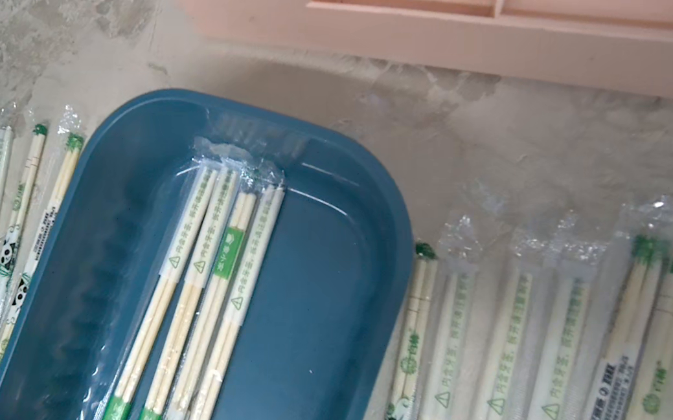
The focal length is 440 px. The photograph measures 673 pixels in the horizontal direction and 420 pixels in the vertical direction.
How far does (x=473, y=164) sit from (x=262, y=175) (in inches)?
4.24

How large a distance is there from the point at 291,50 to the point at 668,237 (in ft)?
0.66

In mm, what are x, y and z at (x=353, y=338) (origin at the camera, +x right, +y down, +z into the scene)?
(6, 62, 233)

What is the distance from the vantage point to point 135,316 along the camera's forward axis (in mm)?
241

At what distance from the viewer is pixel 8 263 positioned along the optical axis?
259 millimetres

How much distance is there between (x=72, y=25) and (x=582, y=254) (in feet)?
1.13

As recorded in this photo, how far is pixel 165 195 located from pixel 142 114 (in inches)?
2.40

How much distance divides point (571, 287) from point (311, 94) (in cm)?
15.6

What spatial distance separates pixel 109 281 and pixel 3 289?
0.10m

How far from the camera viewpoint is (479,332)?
23.2cm

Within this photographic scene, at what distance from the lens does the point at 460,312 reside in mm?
233

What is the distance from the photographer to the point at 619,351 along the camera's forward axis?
0.23 meters

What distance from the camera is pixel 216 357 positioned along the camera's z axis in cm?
23.5

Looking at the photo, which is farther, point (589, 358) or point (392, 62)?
point (392, 62)

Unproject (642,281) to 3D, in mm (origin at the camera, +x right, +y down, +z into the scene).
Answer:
(126, 30, 233)

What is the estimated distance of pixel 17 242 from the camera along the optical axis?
0.26 metres

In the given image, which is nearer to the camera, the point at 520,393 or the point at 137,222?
the point at 520,393

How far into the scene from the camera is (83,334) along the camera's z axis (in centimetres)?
22.7

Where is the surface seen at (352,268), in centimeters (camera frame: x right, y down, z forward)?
(0.6, 3.0, 24.5)

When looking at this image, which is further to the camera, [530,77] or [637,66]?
[530,77]

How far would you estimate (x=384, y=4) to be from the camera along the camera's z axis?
24.3 centimetres
